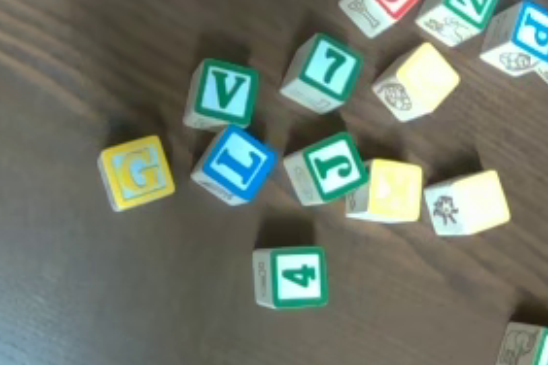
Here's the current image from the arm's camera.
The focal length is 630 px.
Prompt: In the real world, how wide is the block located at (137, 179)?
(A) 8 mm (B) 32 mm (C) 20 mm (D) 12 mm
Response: B

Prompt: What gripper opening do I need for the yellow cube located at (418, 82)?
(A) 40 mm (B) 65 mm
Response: A

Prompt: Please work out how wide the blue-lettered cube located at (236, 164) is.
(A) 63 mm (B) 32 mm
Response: B

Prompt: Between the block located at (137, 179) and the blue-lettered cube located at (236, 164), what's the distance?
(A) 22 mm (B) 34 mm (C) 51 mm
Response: C

